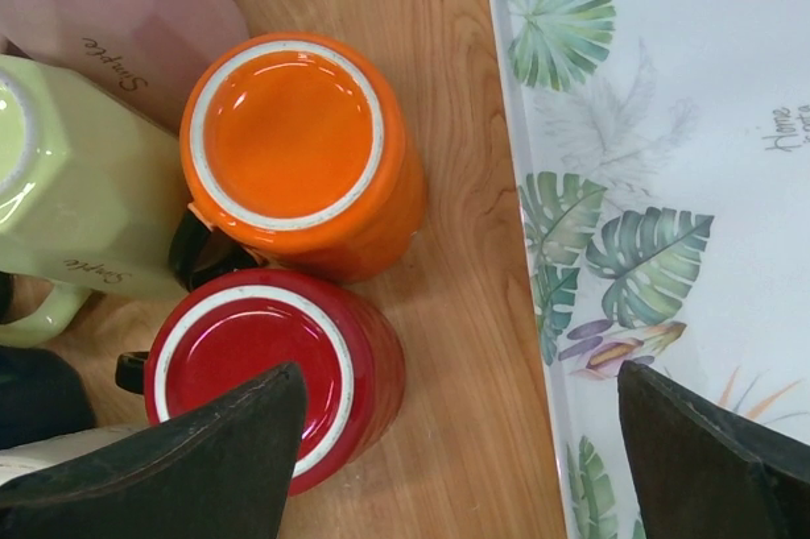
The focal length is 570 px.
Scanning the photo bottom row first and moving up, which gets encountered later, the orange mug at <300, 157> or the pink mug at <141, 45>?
The pink mug
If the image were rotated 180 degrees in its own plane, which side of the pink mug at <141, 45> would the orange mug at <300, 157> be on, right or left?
Left
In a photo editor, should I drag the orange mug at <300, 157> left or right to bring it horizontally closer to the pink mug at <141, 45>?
Left
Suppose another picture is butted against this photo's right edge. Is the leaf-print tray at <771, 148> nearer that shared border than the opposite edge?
Yes
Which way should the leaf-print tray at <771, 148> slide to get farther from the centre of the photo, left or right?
Right
